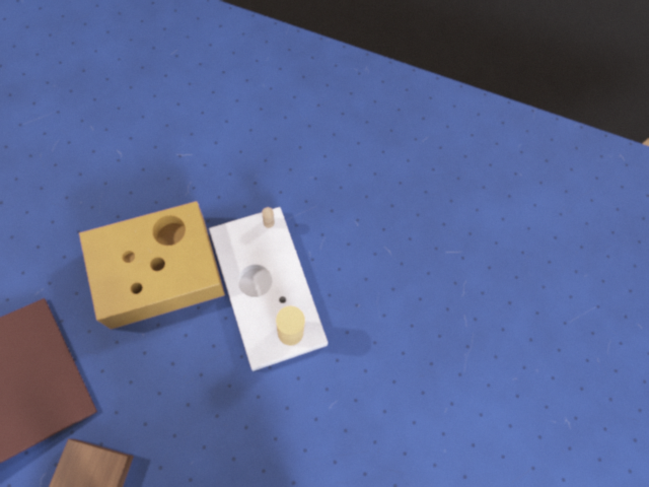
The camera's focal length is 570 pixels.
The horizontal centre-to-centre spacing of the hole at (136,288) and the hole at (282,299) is 11.4 centimeters.
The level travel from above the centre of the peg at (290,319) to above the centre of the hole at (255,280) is 5.3 centimeters.
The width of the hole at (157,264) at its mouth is 1.2 centimeters.
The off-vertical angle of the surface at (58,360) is 80 degrees.
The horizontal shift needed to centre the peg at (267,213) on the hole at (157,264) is 9.8 centimeters.
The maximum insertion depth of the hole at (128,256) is 0.6 centimeters.
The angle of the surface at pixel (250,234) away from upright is 90 degrees.
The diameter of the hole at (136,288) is 1.0 centimeters.
